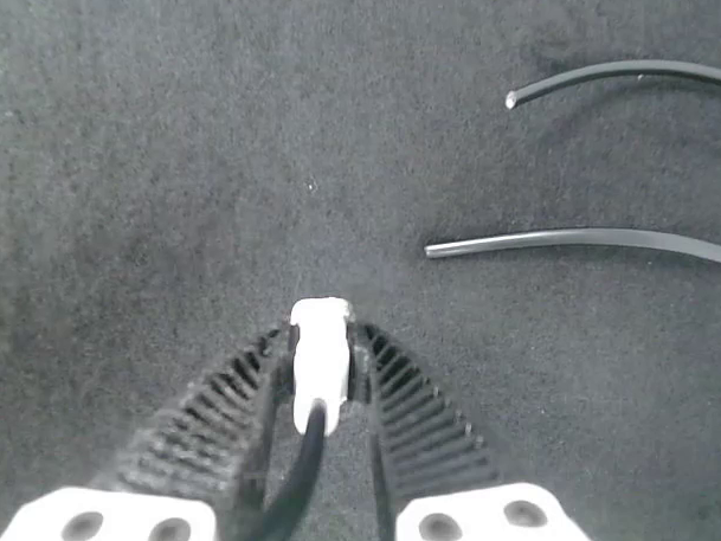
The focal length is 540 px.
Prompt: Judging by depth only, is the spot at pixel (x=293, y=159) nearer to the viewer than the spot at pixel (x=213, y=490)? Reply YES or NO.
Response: NO

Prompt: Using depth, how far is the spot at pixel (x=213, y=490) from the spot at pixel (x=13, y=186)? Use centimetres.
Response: 14.9 cm

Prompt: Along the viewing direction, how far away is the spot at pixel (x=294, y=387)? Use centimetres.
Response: 11.8 cm

